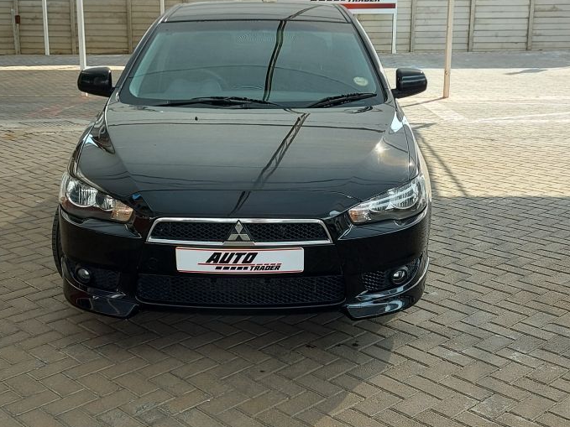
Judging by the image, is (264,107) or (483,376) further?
(264,107)

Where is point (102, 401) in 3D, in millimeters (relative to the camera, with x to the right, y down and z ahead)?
(-777, 802, 3441)

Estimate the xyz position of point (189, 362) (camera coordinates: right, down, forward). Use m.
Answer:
(-0.45, 0.71, 3.83)

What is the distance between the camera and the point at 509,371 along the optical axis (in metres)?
3.77

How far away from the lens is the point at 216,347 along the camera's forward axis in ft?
13.1

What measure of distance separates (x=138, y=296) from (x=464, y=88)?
45.3 ft

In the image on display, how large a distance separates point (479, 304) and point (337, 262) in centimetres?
139

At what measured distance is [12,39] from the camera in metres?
26.4

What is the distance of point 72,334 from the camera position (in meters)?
4.16

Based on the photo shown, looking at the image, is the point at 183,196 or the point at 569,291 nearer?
the point at 183,196

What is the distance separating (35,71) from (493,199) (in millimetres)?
15706

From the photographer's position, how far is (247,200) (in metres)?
3.58

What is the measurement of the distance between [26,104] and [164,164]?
10.8 meters

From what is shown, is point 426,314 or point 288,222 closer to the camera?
point 288,222

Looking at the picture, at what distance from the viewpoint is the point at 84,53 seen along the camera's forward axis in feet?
48.5

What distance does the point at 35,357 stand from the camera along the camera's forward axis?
388 centimetres

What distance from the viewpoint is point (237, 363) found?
382 cm

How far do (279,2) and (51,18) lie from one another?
877 inches

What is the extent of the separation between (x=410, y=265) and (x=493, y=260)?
1.74 m

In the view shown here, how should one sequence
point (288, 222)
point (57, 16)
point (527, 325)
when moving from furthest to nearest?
point (57, 16) → point (527, 325) → point (288, 222)

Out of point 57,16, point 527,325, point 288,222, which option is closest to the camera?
point 288,222

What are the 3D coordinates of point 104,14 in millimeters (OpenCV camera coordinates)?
(-5841, -6438, 26220)

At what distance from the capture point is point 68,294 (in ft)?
12.9
